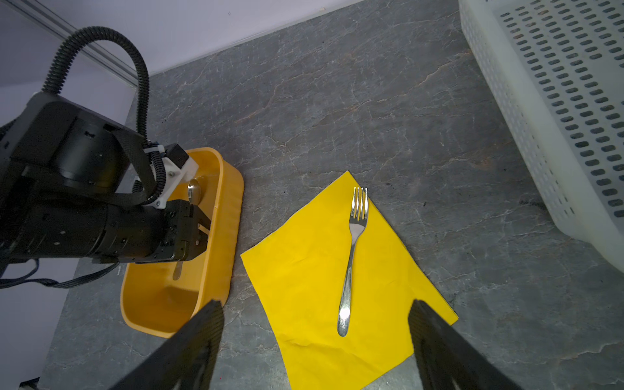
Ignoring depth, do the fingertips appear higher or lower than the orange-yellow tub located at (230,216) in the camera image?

Lower.

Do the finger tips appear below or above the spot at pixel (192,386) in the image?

Above.

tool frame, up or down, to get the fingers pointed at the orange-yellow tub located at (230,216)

Down.

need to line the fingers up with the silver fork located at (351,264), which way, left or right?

Right.

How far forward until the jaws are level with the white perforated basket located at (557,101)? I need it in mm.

About 185 mm.

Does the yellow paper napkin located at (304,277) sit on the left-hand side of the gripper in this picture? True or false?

True.

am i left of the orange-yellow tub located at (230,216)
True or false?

False.

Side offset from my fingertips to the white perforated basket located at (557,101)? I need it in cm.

Right: 26.4 cm.

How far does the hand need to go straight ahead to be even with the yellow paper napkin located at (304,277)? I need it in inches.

About 5.8 in.

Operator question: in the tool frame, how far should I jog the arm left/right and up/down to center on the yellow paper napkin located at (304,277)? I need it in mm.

Left: 11 mm and down: 143 mm.

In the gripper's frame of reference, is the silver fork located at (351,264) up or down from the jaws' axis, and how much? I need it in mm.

Down: 113 mm.

